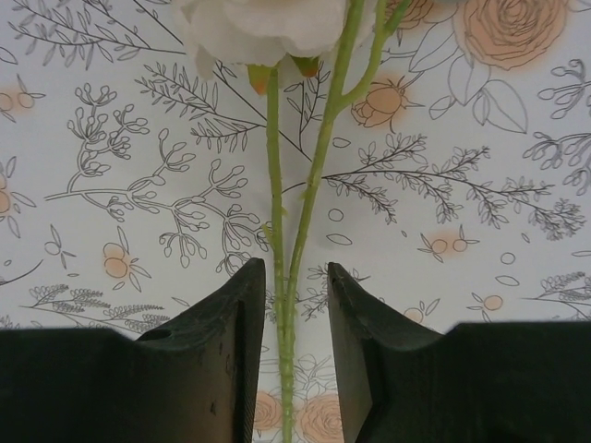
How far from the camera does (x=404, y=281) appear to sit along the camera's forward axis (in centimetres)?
16.3

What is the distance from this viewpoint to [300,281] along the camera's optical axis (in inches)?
6.50

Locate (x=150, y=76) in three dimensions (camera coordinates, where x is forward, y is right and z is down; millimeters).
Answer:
(138, -54, -56)

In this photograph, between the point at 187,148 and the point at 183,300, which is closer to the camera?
the point at 187,148

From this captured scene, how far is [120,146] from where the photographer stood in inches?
5.80

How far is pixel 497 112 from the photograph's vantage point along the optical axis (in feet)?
0.455

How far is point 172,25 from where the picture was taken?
0.132 meters

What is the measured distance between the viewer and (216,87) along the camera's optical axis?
0.139 metres

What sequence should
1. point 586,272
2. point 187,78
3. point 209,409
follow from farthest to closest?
point 586,272
point 187,78
point 209,409

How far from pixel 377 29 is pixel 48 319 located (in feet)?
0.645

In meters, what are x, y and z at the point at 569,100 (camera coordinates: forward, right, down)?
(0.137, 0.106, -0.047)

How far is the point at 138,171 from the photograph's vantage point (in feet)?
0.493

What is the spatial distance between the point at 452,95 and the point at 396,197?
0.145ft

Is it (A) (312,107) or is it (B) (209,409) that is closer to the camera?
(B) (209,409)

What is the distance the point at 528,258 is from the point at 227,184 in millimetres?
135

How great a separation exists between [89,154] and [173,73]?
0.049 m

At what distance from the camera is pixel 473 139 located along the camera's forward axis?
14.2cm

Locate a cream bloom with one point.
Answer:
(259, 28)
